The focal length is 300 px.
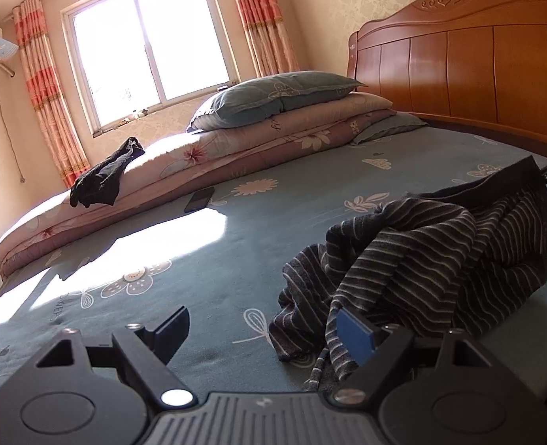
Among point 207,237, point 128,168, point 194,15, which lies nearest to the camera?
point 207,237

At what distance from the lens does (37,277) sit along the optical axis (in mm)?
728

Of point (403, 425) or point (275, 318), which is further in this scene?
point (275, 318)

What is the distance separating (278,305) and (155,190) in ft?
2.54

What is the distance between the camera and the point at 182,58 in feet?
7.46

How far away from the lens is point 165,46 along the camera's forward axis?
7.166 ft

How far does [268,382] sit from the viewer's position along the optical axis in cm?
29.4

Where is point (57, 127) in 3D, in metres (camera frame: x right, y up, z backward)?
(-1.804, 0.843, -1.907)

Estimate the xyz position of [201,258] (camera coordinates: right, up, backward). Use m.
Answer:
(-0.146, -0.073, -0.587)

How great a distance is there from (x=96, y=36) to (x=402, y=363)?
3020 mm

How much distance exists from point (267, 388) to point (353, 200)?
19.08 inches

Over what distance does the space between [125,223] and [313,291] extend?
836mm

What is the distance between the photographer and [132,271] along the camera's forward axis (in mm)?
607

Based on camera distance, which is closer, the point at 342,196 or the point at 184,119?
the point at 342,196

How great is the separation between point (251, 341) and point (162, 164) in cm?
82.0

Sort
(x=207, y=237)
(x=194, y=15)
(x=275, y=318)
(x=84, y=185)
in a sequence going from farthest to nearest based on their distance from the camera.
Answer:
(x=194, y=15)
(x=84, y=185)
(x=207, y=237)
(x=275, y=318)

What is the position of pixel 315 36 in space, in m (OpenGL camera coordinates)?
(0.372, 1.607, -2.159)

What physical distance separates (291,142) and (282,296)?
0.86 meters

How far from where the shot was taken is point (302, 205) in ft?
2.35

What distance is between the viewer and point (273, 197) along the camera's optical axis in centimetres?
80.7

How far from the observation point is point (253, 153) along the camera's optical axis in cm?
109.0

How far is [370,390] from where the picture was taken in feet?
0.20

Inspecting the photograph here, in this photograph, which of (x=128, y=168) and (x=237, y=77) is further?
(x=237, y=77)
